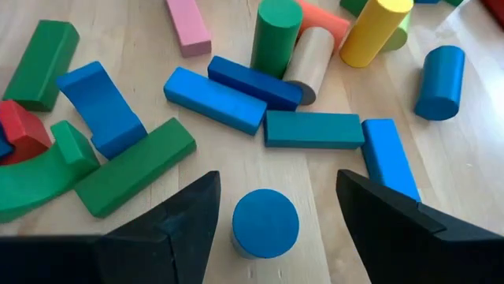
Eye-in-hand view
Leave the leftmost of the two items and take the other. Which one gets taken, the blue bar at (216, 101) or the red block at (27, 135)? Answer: the blue bar
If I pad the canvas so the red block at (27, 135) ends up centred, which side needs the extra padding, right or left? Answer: left
